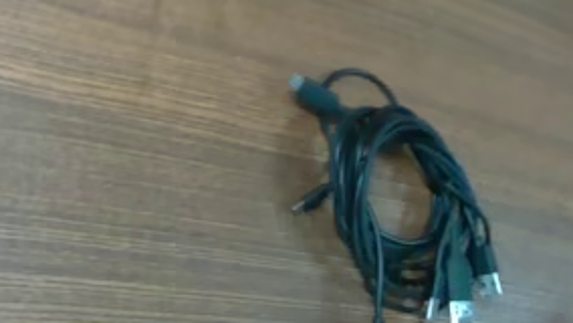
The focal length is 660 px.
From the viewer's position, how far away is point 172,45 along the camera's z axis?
35.2 cm

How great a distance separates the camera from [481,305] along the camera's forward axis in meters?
0.392

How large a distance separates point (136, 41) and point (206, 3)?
0.050 m

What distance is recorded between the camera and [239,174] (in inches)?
13.67

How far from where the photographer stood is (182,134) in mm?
340

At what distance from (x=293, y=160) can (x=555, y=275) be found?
19.9 cm

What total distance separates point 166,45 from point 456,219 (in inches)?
7.53

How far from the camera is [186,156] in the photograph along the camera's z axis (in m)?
0.338

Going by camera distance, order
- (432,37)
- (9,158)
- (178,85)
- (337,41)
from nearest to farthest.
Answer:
(9,158)
(178,85)
(337,41)
(432,37)

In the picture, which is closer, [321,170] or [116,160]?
[116,160]

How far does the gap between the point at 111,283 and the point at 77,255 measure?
0.020m

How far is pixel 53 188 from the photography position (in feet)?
0.998

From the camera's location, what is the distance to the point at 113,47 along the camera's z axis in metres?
0.337

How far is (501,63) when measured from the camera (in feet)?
1.509

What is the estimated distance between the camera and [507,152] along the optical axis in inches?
17.24

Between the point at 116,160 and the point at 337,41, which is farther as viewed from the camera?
the point at 337,41

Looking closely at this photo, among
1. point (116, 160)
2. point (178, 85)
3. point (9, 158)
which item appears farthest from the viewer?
point (178, 85)

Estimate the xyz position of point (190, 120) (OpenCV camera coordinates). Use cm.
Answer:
(-5.0, -2.2, 34.4)

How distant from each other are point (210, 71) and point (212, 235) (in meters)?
0.090

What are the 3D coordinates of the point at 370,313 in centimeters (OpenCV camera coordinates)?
(4.6, 8.3, 35.7)

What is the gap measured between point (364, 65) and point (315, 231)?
0.113m

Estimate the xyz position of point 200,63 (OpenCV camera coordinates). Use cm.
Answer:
(-4.6, -5.3, 35.6)
